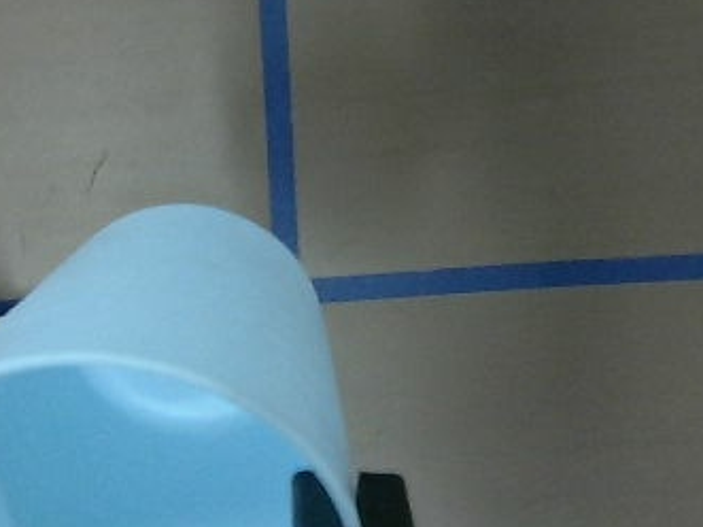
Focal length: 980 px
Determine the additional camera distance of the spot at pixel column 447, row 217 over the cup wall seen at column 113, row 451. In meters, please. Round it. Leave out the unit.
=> 0.19
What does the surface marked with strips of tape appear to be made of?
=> The surface appears to be made of light-coloured wood.
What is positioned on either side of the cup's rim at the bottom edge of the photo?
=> The black gripper fingers.
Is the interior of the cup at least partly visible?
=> Yes, it is partly visible.
